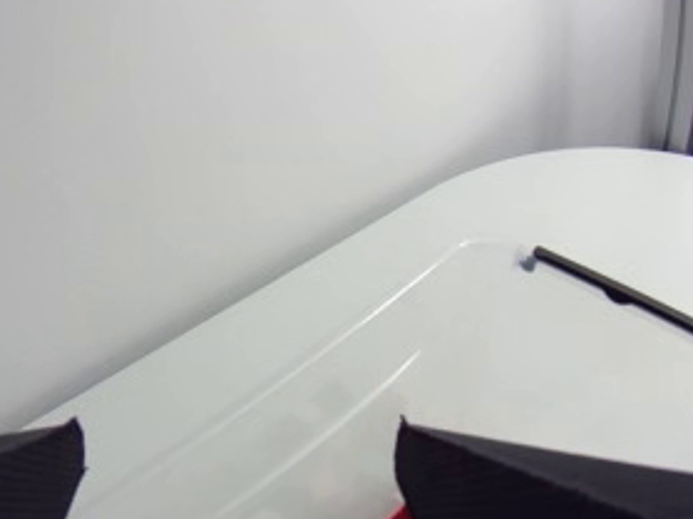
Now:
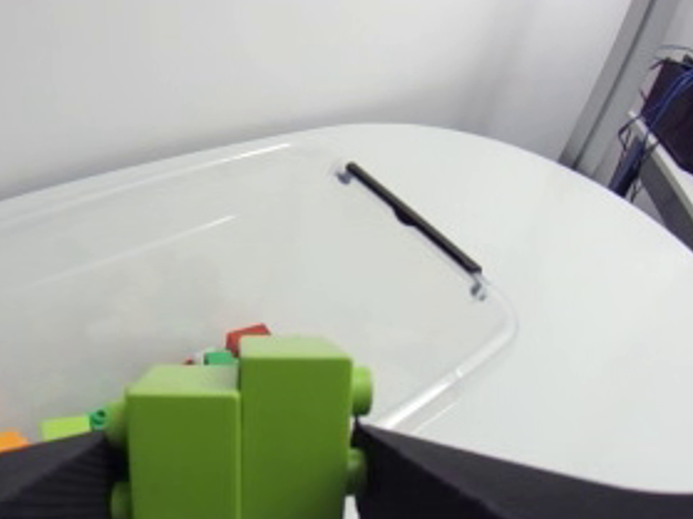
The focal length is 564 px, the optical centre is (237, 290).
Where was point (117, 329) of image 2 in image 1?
[324, 510]
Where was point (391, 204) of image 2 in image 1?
[598, 285]
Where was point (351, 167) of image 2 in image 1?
[538, 253]
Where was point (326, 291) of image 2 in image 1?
[531, 391]
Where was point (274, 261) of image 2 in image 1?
[466, 375]
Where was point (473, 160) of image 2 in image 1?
[577, 178]
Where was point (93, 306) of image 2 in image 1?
[297, 500]
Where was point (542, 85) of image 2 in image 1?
[601, 74]
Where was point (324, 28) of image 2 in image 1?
[398, 89]
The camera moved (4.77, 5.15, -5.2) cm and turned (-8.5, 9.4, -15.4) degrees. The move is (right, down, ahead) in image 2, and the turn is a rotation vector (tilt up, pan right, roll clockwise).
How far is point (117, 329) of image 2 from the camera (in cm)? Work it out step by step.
Same point in image 1: (324, 510)
Lens distortion: too large to triangulate
Depth ≈ 34.8 cm
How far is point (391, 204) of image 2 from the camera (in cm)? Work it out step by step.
Same point in image 1: (598, 285)
Lens distortion: too large to triangulate
Depth ≈ 31.4 cm
